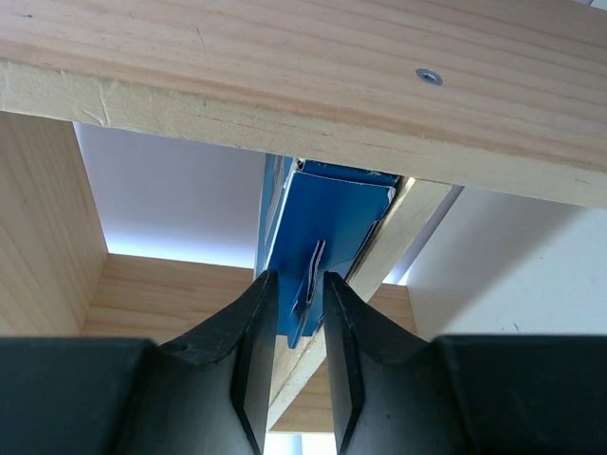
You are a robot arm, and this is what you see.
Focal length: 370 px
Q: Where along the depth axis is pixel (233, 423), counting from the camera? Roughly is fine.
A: approx. 6 centimeters
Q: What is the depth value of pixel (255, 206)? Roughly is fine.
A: approx. 45 centimeters
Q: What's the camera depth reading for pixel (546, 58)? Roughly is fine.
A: approx. 16 centimeters
